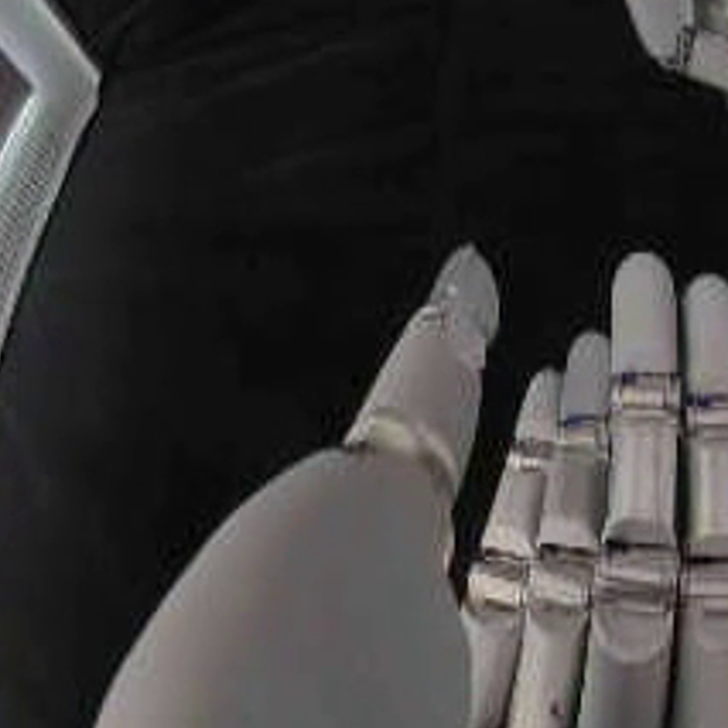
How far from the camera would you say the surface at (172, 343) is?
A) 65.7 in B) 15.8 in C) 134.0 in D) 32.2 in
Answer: D)
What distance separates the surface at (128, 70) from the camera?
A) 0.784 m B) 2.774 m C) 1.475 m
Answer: C)
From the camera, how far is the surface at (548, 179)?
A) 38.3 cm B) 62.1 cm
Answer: B)
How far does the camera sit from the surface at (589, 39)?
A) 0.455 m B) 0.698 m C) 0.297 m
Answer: B)
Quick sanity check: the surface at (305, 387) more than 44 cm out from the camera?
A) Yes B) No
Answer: A)
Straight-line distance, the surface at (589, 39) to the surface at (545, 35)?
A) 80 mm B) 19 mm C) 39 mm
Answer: A)
